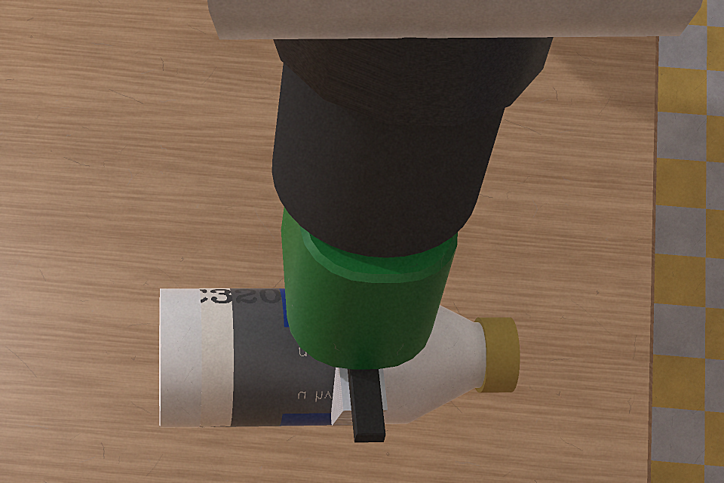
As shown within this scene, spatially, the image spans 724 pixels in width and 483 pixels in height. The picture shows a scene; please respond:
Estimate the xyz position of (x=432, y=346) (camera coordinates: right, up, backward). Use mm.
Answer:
(27, -40, -550)

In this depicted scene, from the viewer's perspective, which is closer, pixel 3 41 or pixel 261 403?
pixel 261 403

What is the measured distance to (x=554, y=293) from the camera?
2.308ft

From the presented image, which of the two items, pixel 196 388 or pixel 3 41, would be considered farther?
pixel 3 41

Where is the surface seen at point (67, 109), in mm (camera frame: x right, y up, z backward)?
(-151, 67, -741)

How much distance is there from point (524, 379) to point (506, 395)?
0.01m

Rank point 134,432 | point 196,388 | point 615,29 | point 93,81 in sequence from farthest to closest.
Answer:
point 93,81 → point 134,432 → point 196,388 → point 615,29

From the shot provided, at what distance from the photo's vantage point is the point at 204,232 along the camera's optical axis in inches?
28.20

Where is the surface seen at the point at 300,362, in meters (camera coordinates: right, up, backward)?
(-0.023, -0.045, -0.538)

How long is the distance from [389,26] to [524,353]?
14.12 inches

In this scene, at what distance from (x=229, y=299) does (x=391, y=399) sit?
0.236 feet

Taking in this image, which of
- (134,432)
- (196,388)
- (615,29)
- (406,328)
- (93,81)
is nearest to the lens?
(615,29)

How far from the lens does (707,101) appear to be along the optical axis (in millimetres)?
1578

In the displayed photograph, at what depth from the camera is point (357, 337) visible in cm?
48.2

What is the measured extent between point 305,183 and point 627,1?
134 mm

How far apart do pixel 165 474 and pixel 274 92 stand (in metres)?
0.20

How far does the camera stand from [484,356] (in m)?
0.56

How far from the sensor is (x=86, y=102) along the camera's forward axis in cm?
74.2

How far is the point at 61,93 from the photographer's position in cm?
74.4

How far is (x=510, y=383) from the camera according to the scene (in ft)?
1.86

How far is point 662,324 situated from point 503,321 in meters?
0.95

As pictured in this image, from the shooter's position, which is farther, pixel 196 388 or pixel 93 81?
pixel 93 81

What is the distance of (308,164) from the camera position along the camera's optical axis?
43.6cm
